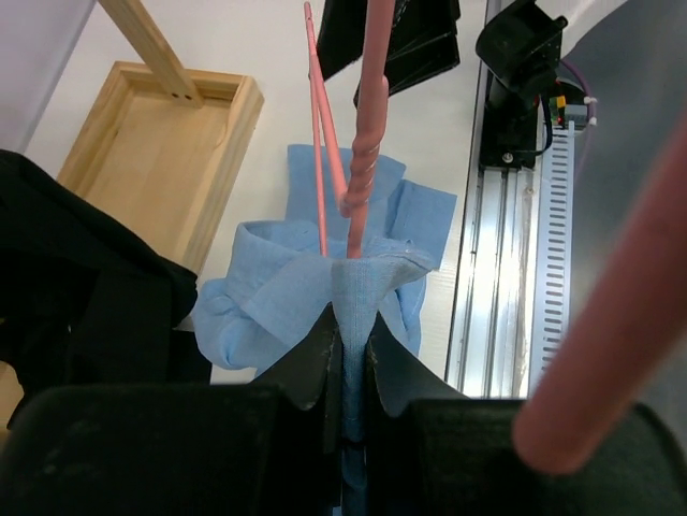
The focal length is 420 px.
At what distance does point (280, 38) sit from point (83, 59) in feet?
1.187

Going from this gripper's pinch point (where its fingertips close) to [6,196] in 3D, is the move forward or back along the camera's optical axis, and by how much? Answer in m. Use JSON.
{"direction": "forward", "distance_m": 0.075}

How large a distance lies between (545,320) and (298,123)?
430 millimetres

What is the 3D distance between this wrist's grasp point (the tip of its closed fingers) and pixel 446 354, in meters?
0.367

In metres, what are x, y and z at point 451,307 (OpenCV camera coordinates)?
(0.123, 0.059, 0.503)

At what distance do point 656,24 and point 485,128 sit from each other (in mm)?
299

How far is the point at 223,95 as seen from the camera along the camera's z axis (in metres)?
0.629

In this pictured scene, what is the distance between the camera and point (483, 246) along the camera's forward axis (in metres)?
0.522

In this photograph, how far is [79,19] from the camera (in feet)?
2.539

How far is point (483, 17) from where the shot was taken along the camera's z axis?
638 millimetres

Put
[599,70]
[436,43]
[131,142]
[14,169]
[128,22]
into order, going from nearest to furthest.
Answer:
[14,169] < [436,43] < [128,22] < [599,70] < [131,142]

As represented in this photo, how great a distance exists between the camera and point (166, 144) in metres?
0.638

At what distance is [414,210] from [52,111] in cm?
63.8

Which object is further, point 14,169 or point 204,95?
point 204,95

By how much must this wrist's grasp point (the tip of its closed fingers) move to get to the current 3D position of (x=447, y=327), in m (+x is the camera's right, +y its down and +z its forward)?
(0.115, 0.062, 0.347)

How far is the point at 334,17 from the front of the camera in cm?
32.4

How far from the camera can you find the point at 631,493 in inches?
1.14

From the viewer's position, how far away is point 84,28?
75.9 cm

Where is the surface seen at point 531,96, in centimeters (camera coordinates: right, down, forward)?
(21.4, -19.0, 48.7)

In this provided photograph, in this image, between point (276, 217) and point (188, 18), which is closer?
point (276, 217)

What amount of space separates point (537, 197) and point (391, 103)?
0.244 meters

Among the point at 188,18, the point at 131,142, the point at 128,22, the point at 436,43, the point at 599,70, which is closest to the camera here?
the point at 436,43

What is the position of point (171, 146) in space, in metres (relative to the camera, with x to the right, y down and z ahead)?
(-0.271, -0.170, 0.636)

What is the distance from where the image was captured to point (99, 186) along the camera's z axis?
0.630 meters

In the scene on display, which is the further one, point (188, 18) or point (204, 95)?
point (188, 18)

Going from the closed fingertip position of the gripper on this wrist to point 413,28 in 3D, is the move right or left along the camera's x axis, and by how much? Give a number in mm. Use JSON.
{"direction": "right", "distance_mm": 42}

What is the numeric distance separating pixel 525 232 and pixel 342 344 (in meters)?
0.472
